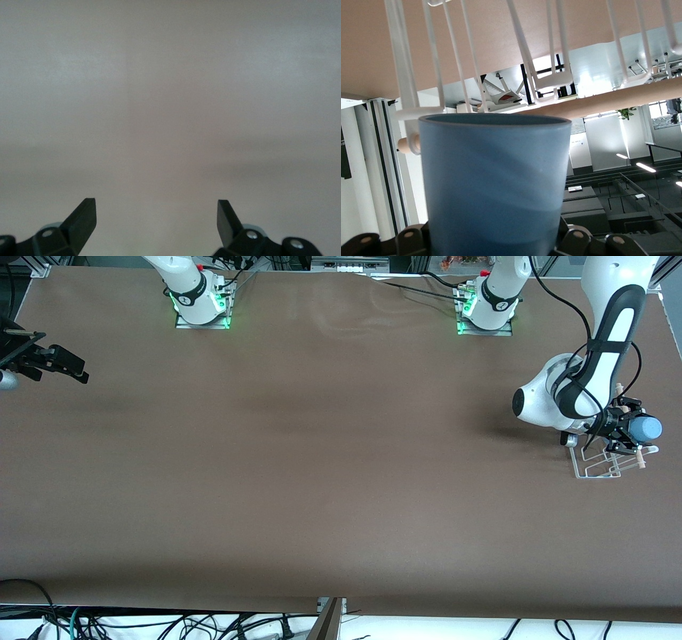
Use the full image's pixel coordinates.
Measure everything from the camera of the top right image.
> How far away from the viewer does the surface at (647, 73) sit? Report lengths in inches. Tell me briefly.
The surface at (647, 73) lies at roughly 6.6 in from the camera.
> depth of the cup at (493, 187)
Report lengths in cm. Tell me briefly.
The range from the camera to the cup at (493, 187) is 8.3 cm.
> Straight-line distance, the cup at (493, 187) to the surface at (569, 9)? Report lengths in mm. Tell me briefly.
The 3D distance between the cup at (493, 187) and the surface at (569, 9) comes to 334 mm.
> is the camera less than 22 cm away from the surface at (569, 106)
Yep
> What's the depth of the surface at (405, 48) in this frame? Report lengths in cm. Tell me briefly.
Along the camera's viewing axis, the surface at (405, 48) is 14.9 cm out.
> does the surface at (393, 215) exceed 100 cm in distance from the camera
Nope
